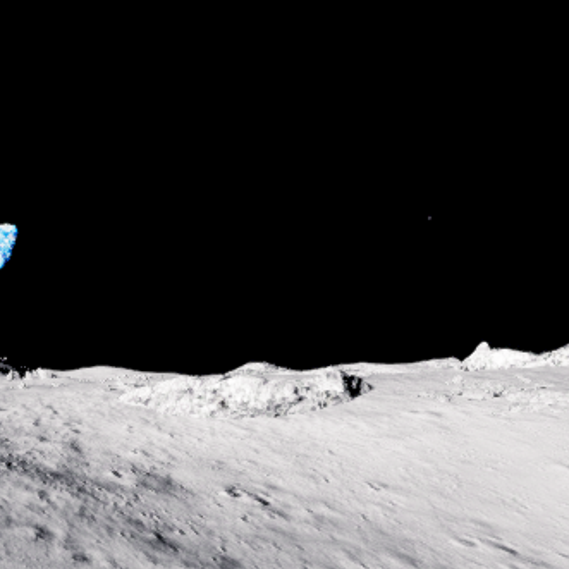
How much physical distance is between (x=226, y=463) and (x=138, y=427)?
25.6 ft

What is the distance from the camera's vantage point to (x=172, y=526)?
15117mm

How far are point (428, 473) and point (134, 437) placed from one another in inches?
537

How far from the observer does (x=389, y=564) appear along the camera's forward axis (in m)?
15.3

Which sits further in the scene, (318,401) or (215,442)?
(318,401)

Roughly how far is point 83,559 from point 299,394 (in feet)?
71.4

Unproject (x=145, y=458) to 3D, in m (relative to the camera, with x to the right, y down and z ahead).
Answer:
(-5.99, 7.53, 22.35)

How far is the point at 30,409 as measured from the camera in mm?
31665

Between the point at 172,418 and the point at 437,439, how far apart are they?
14195 millimetres

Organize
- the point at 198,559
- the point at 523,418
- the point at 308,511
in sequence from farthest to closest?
the point at 523,418 → the point at 308,511 → the point at 198,559

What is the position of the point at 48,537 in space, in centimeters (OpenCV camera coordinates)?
(-605, 653, 1260)

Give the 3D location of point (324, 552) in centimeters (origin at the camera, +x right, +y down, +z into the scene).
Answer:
(116, 780, 1540)

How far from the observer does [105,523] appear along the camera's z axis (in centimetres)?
1427

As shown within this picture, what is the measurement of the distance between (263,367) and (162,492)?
36.4m

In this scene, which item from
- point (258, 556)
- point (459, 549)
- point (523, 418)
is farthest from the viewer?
point (523, 418)

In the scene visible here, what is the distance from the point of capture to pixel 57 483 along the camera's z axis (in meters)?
16.9

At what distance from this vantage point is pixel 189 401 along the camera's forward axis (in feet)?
104

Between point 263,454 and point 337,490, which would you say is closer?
point 337,490

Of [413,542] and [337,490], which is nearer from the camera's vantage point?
[413,542]

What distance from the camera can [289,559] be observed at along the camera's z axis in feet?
47.3

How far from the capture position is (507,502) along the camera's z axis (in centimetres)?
2111

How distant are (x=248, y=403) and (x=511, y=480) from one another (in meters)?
13.6

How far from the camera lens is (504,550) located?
1729 centimetres
